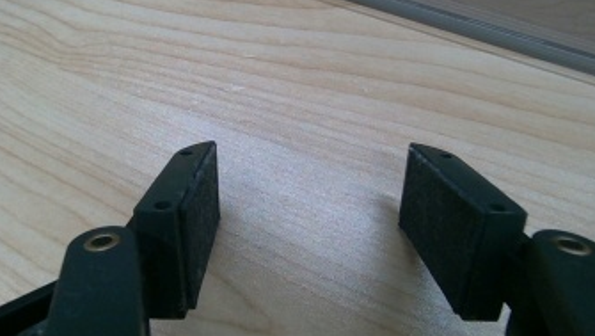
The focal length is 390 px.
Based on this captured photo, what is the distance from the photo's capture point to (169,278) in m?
0.067

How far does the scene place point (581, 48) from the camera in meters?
0.140

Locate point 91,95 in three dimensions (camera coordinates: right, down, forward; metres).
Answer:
(-0.068, -0.024, 0.124)

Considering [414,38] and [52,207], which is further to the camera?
[414,38]

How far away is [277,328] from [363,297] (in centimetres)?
2.2

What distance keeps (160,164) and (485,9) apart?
13.2 centimetres

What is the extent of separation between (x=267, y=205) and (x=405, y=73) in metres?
0.067

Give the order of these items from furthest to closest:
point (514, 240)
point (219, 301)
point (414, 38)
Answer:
1. point (414, 38)
2. point (219, 301)
3. point (514, 240)

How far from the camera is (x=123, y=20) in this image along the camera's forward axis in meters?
0.141

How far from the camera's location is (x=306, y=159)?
116mm

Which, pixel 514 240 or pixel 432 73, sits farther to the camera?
pixel 432 73

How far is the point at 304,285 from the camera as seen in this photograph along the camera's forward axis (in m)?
0.098

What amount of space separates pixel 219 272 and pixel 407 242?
5.0 centimetres

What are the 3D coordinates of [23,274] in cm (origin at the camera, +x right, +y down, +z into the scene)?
(-7.0, 2.8, 9.6)

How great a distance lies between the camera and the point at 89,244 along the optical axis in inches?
2.43

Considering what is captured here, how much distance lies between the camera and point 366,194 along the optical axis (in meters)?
0.111

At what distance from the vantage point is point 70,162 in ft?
0.367

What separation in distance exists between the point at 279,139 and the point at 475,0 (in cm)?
9.9

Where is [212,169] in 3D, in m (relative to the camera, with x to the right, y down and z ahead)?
(-0.019, 0.000, 0.087)

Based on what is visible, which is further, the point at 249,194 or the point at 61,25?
the point at 61,25

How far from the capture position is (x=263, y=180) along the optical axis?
0.367 ft

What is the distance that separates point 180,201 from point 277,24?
3.88 inches

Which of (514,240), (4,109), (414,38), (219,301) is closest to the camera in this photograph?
(514,240)
